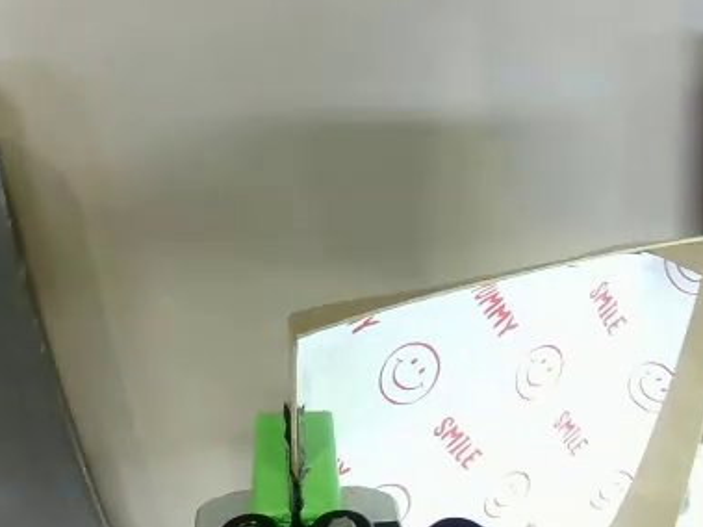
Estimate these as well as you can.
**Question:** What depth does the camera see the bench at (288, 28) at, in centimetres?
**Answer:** about 24.6 centimeters

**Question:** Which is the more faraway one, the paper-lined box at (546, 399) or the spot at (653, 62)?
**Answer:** the spot at (653, 62)

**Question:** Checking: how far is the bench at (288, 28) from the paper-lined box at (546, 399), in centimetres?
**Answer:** about 16.4 centimeters

